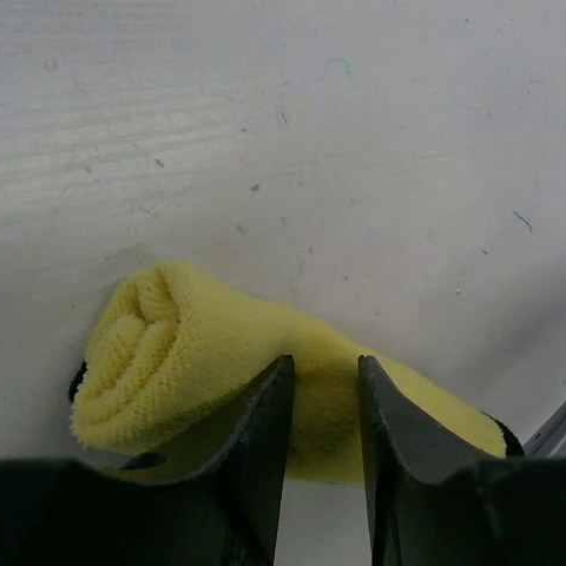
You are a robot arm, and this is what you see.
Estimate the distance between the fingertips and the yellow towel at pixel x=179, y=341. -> Distance is 4.8 centimetres.
